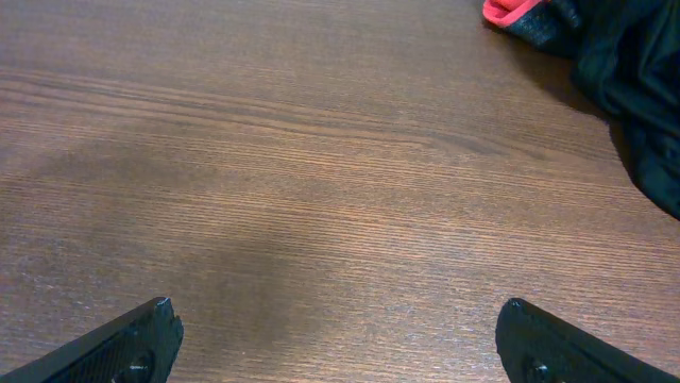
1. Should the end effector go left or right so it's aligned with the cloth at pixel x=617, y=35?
right
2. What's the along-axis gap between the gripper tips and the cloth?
about 233 millimeters
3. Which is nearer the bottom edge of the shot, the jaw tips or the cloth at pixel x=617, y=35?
the jaw tips
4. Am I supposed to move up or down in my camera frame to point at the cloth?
up
